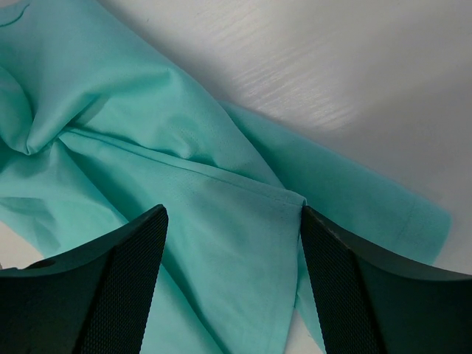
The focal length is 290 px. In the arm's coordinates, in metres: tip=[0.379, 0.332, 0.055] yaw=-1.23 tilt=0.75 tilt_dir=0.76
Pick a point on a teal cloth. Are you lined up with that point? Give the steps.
Teal cloth: pixel (112, 134)
Spot straight below the gripper: (243, 202)
Gap right in the image ≈ -0.110 m
Gap up in the image ≈ 0.035 m
Image right, in the arm's axes = (cos(yaw), sin(yaw)) = (cos(-1.23), sin(-1.23)) = (0.334, -0.942)
Image up, in the arm's axes = (-sin(yaw), cos(yaw)) = (0.942, 0.334)
Move = gap right · image right + gap up · image up = -0.110 · (0.334, -0.942) + 0.035 · (0.942, 0.334) = (-0.004, 0.115) m
New position = tip + move = (0.379, 0.332) + (-0.004, 0.115) = (0.375, 0.447) m
Distance to move = √((-0.004)² + 0.115²) = 0.115 m
Lined up (within 0.02 m)? 0.115 ≥ 0.02, so no
